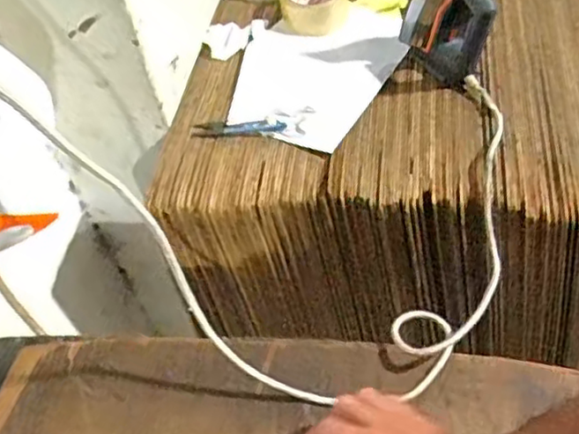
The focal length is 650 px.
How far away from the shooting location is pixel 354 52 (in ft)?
2.99

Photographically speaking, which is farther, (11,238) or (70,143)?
(70,143)

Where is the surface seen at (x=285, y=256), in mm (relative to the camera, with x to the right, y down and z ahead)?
(-3, 51, 860)

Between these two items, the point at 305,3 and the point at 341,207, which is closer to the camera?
the point at 341,207

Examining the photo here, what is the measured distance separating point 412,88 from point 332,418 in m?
0.50

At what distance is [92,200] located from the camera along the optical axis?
1020 mm

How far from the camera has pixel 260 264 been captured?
0.87m

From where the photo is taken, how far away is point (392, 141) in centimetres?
82.1

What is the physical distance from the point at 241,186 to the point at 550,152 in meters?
0.39

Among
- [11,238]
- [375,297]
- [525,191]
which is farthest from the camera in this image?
[375,297]

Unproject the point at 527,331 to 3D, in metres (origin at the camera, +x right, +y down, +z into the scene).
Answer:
(0.351, 0.171, 0.925)

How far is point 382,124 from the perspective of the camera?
0.84 m

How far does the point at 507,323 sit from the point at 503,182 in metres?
0.28

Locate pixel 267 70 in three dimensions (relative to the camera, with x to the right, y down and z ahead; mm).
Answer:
(-29, -203, 906)

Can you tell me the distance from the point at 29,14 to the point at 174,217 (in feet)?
0.89

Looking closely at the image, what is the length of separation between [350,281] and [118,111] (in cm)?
37.3

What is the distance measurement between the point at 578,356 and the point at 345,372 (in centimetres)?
44.5

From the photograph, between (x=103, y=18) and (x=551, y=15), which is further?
(x=551, y=15)

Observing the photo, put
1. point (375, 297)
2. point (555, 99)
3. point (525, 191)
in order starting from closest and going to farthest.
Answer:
point (525, 191), point (555, 99), point (375, 297)

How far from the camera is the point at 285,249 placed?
2.788 ft

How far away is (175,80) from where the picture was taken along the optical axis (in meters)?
0.89

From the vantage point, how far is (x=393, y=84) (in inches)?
34.97

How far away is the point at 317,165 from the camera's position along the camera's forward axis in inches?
31.31
